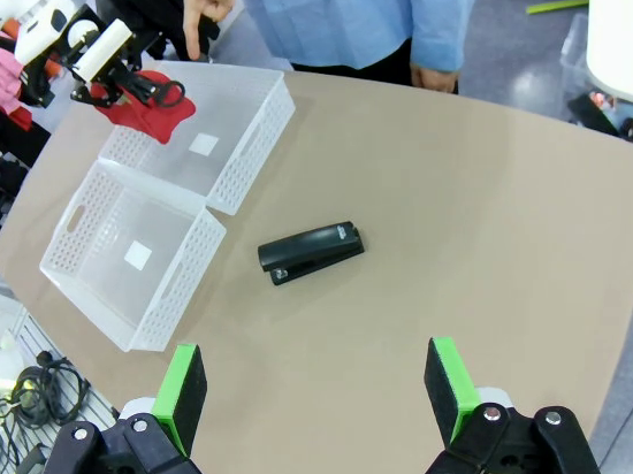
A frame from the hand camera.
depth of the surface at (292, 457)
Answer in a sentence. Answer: The distance between the lens and the surface at (292, 457) is 42.3 cm.
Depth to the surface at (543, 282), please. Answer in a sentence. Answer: Measured from the camera, the surface at (543, 282) is 39.9 cm away.
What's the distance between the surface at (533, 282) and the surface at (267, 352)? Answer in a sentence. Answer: The distance separating the surface at (533, 282) and the surface at (267, 352) is roughly 31.3 cm.
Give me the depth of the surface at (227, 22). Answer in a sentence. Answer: The distance between the lens and the surface at (227, 22) is 240.5 cm.
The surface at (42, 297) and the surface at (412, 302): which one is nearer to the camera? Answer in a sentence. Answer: Between the surface at (412, 302) and the surface at (42, 297), the nearer to the camera turns out to be the surface at (412, 302).
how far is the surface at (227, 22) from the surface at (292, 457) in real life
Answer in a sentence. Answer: A straight line from the surface at (292, 457) to the surface at (227, 22) would be 262.3 cm long.
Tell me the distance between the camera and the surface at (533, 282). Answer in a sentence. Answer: The estimated depth of the surface at (533, 282) from the camera is 40.4 cm.
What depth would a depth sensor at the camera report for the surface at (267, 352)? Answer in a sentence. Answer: From where the picture was taken, the surface at (267, 352) is about 48.2 cm away.
